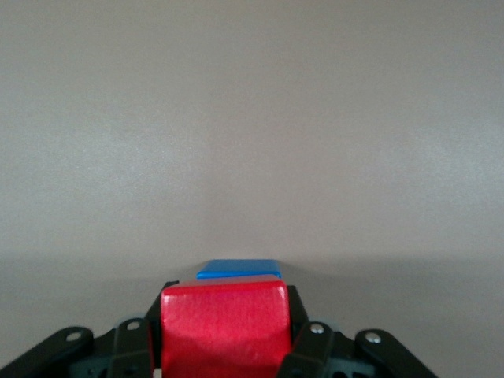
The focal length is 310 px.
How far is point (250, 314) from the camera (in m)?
0.121
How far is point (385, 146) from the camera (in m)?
0.221
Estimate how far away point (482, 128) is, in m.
0.221
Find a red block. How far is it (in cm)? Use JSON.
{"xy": [226, 326], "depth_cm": 12.0}
